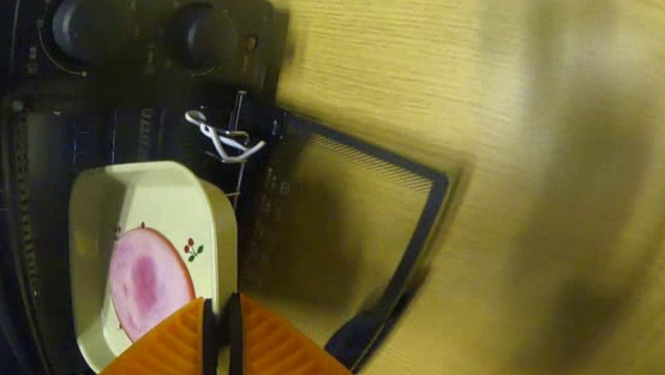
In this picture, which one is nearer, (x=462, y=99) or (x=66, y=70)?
(x=66, y=70)

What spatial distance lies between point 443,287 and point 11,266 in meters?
0.25

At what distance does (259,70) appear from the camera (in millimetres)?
229

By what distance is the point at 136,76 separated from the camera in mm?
155

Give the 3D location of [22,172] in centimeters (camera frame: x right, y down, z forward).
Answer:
(-13.5, -0.4, 12.9)

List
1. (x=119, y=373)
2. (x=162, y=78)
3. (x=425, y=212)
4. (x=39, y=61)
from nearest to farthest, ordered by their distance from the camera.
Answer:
(x=119, y=373)
(x=39, y=61)
(x=162, y=78)
(x=425, y=212)

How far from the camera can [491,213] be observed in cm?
20.5

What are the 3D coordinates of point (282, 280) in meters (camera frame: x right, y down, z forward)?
(-0.036, 0.084, 0.298)

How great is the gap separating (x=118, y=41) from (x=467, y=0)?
0.18m

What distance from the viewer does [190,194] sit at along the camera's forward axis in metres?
0.17

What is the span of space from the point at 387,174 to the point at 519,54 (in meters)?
0.11

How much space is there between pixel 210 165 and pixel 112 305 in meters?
0.12

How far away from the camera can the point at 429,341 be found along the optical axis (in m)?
0.24

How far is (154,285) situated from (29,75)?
134mm

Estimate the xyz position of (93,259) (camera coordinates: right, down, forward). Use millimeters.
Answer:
(-147, 57, 206)

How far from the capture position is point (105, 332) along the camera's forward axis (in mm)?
213

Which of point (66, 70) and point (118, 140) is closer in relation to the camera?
point (66, 70)

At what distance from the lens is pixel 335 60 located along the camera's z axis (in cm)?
23.3

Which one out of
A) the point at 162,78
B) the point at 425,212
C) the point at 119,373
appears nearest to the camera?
the point at 119,373

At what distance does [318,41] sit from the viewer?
9.22 inches

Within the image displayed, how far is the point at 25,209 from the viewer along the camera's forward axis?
0.14 m

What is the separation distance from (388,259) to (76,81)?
8.22 inches

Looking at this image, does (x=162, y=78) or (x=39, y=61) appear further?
(x=162, y=78)
